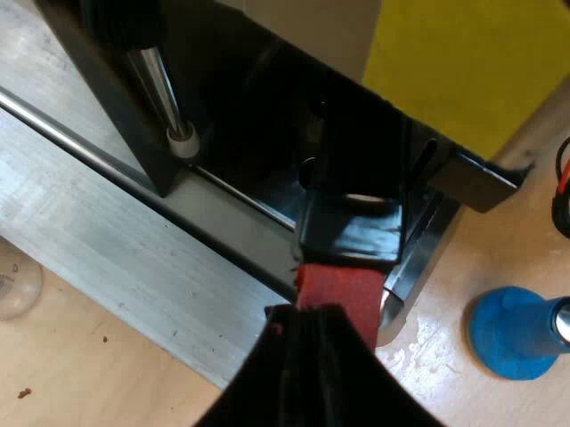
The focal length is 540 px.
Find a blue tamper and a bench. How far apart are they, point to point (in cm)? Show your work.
Blue tamper: pixel (507, 334), depth ~ 28.3 cm
Bench: pixel (445, 382), depth ~ 29.7 cm
Gap across the image ~ 4.1 cm
Depth gap = 29.7 - 28.3 = 1.4 cm
Total distance = sqrt(gap across the image**2 + depth gap**2) = sqrt(4.1**2 + 1.4**2) = 4.3 cm
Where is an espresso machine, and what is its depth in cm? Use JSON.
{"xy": [464, 71], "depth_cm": 7.5}
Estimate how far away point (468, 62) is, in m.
0.074
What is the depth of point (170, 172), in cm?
25.6
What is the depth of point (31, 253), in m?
0.254
